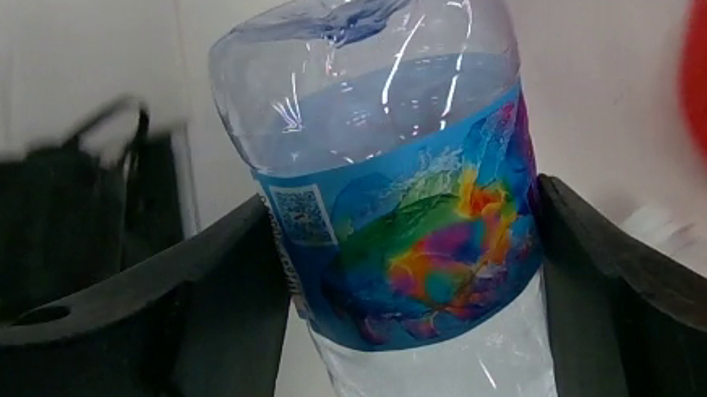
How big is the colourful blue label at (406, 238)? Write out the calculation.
Real span ~ 4.9 cm
Opposite edges: (291, 278), (533, 195)
Span in the image = sqrt((533 - 291)**2 + (278 - 195)**2) = 256 px
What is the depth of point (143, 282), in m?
0.087
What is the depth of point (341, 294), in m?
0.115
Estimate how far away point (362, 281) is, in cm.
11.3
